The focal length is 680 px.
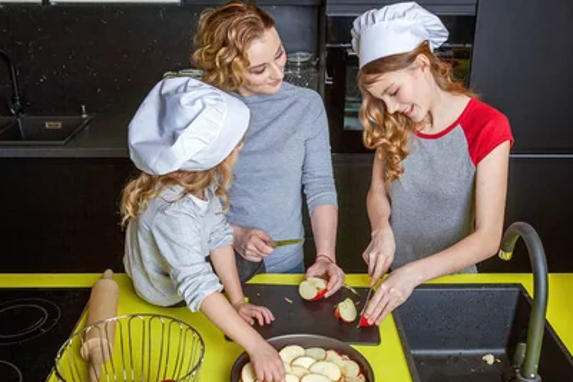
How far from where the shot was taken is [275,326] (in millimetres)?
1356

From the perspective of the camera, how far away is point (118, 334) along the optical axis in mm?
1325

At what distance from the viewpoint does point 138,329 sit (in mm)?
1355

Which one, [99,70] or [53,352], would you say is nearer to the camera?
[53,352]

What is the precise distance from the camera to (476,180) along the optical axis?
157cm

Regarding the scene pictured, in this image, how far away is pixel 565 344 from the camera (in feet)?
4.28

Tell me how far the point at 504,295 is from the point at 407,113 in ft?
1.53

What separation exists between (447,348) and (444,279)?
6.0 inches

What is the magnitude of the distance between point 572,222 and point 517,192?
0.92 feet

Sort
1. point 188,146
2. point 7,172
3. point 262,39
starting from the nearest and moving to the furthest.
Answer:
1. point 188,146
2. point 262,39
3. point 7,172

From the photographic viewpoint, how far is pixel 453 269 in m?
1.43

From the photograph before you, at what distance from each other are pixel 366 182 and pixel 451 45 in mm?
618

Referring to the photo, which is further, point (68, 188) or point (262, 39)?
point (68, 188)

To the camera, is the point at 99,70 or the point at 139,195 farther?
the point at 99,70

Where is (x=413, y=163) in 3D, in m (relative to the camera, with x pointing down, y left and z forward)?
(-0.07, -0.32, 1.68)

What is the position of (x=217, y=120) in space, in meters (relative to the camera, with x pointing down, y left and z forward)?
(-0.12, 0.12, 1.20)

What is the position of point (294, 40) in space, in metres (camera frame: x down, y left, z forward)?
(-0.65, -0.04, 2.96)

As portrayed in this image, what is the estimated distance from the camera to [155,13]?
2903mm

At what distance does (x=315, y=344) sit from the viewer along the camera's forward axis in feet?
4.06

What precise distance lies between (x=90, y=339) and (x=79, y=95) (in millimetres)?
1982

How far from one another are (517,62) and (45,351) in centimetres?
198

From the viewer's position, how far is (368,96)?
160 cm

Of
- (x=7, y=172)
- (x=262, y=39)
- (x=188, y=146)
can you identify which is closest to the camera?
(x=188, y=146)
